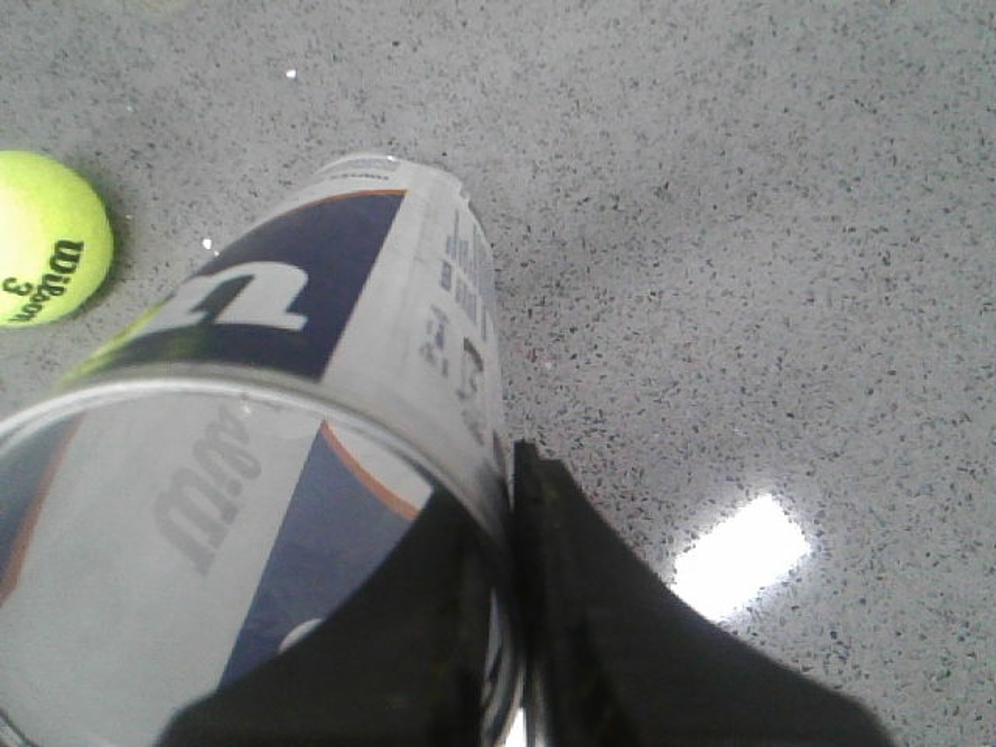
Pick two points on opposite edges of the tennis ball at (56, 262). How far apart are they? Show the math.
Real size ≈ 5.9 cm
Endpoints: (56, 162), (56, 318)
Size in the image = 318 - 162 = 156 px
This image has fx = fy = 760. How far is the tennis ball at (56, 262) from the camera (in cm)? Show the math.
Depth = focal length * real size / size in the image = 760 * 5.9 / 156 = 28.7 cm
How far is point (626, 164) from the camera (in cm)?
31.6
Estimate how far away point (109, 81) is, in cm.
34.4
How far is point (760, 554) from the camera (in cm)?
28.2
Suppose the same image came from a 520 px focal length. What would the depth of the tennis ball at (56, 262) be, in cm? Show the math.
Depth = focal length * real size / size in the image = 520 * 5.9 / 156 = 19.7 cm
